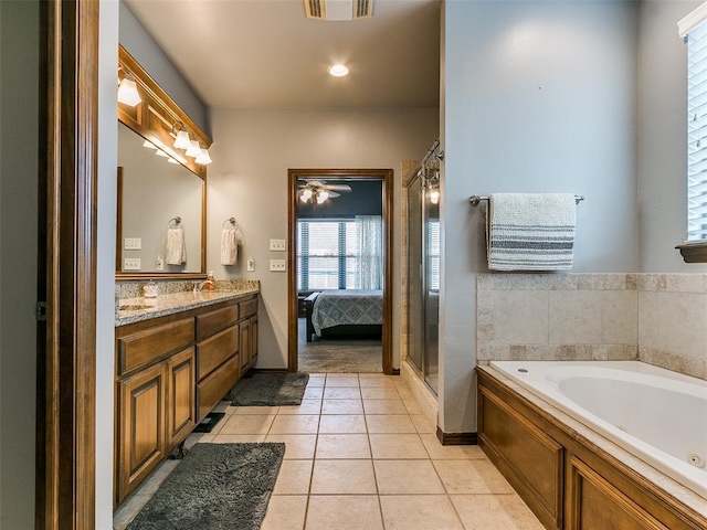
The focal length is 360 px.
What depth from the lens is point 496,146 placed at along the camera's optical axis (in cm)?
204

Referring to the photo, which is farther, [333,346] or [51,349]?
[333,346]

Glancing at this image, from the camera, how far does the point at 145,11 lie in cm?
220

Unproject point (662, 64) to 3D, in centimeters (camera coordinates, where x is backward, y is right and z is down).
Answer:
(-192, 165, -107)

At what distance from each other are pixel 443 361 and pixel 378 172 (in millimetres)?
2052

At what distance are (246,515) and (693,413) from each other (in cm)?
190

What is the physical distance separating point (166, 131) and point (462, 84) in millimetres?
2152

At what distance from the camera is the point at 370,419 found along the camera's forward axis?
240 centimetres

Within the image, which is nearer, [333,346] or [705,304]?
[705,304]

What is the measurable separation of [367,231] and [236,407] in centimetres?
540

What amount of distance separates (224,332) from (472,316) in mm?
1661

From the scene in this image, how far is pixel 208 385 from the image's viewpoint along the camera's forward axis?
2201 millimetres

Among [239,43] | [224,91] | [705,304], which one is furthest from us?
[224,91]

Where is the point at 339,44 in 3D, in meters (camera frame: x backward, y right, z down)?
(-2.51, -0.10, -1.55)

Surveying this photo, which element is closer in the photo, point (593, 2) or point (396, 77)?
point (593, 2)

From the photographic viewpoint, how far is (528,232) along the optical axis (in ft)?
6.41

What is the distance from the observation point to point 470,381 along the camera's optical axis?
6.70ft

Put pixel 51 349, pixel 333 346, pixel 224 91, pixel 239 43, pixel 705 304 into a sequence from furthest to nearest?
pixel 333 346
pixel 224 91
pixel 239 43
pixel 705 304
pixel 51 349

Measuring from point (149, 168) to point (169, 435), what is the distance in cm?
181

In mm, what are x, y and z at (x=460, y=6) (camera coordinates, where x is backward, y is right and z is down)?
(-2047, 610, -1482)

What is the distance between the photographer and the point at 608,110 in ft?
6.83

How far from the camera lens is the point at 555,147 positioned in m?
2.07

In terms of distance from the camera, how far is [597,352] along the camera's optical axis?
80.5 inches
